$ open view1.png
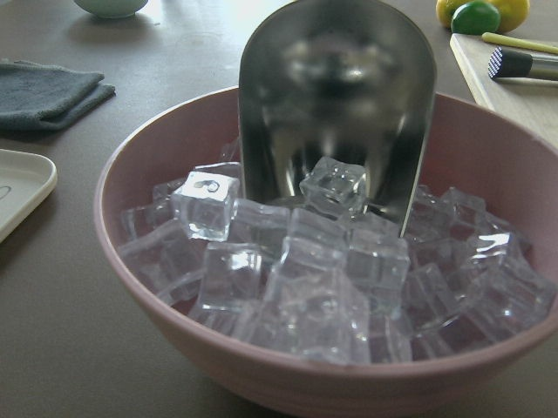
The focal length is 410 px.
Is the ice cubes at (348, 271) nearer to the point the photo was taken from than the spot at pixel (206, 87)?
yes
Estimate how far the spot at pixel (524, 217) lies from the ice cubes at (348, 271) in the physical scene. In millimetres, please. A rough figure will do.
97 mm
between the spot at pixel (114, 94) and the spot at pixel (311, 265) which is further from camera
the spot at pixel (114, 94)
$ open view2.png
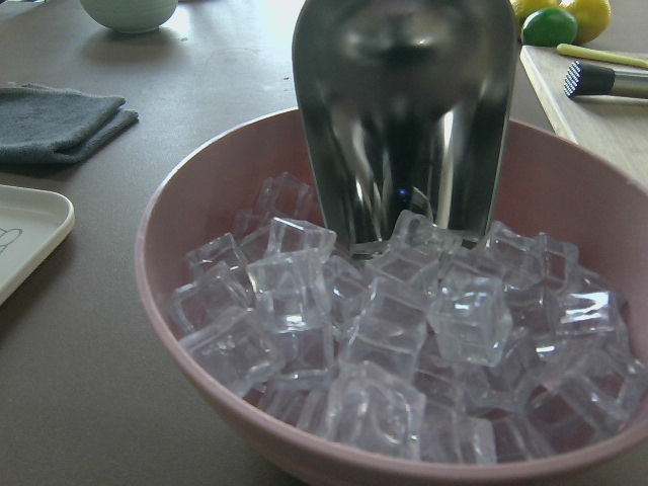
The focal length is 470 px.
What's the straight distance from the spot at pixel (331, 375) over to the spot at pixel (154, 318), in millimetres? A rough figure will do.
61 mm
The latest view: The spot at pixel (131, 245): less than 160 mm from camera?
no
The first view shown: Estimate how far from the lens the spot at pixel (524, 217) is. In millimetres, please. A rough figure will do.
193 mm
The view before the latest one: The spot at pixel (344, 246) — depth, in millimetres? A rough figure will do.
165 mm
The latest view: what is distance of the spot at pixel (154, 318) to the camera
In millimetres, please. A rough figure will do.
131 mm
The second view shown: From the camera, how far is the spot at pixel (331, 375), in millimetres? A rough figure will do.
158 mm
